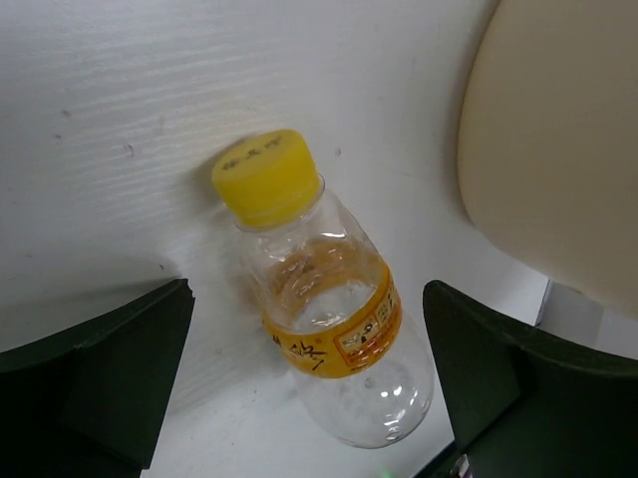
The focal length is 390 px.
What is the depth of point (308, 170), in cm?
12.0
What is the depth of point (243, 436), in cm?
20.9
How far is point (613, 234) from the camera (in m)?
0.156
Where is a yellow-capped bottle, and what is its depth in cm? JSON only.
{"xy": [360, 358], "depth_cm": 14.4}
